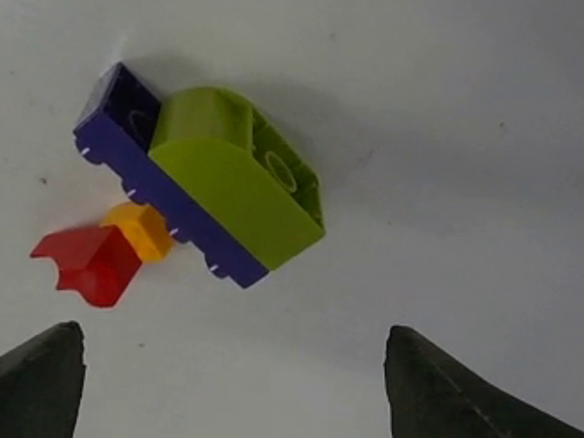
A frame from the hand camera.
Input: Q: distance between the point at x=280, y=205 and the point at x=440, y=389? Report lengths in inches. Round it.
Output: 3 inches
Input: Q: distance between the point at x=54, y=342 and the point at x=522, y=6? Report lengths in inches. Round it.
Output: 6 inches
Input: Q: distance between the point at x=38, y=193 and the point at x=381, y=337? Report lengths in inches. Round it.
Output: 5 inches
Input: Tell me the distance from the viewpoint to the point at x=280, y=205. Report lengths in inches. Round it.
Output: 7 inches.
Input: What's the distance from my viewpoint to the point at x=130, y=340? Report lengths in inches. Round it.
Output: Maybe 10 inches.
Input: For this image, determine the depth of the point at x=54, y=342. Report lengths in inches. Round it.
Output: About 5 inches from the camera.
